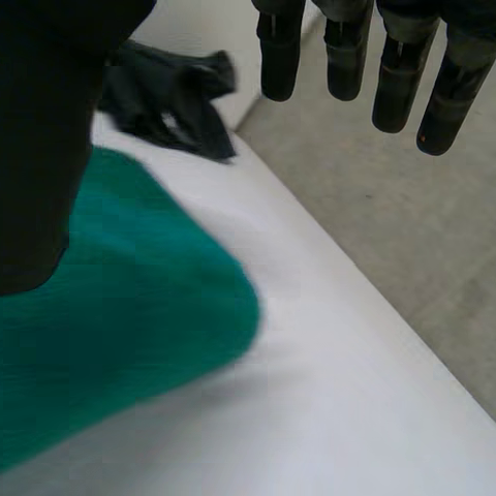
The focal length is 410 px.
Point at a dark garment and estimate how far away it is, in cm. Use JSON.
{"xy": [158, 95], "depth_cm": 48.2}
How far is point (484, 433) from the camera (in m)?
0.500
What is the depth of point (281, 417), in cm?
26.7
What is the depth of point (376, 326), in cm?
54.1
